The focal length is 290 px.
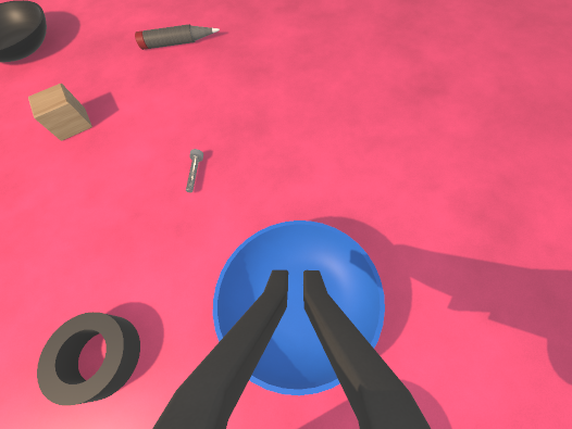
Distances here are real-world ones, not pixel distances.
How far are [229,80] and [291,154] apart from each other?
0.399ft

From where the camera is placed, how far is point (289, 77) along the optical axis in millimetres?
313

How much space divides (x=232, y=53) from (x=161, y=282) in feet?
0.864

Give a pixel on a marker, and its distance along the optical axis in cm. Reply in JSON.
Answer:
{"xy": [172, 36], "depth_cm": 34.3}

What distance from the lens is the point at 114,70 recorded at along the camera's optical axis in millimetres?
347

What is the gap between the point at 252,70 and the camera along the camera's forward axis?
1.064 ft

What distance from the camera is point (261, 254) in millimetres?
210

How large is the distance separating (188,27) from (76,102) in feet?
0.471

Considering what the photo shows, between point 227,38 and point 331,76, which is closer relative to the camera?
point 331,76

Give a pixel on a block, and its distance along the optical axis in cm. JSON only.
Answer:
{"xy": [59, 112], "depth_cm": 28.2}

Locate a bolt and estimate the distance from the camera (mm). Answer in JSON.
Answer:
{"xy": [194, 167], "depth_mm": 260}

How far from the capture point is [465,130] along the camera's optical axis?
0.846ft

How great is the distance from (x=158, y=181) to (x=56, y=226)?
9.1 centimetres

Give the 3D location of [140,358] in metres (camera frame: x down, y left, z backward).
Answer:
(0.099, 0.099, -0.199)

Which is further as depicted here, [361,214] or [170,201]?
[170,201]

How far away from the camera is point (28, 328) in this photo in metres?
0.218

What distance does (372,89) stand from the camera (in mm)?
293

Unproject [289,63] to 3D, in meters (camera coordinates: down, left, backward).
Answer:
(-0.163, -0.005, -0.323)

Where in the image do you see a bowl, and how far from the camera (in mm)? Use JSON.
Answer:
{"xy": [295, 335], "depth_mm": 191}

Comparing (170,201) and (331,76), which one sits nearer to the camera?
(170,201)

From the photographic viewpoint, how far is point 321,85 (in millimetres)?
303
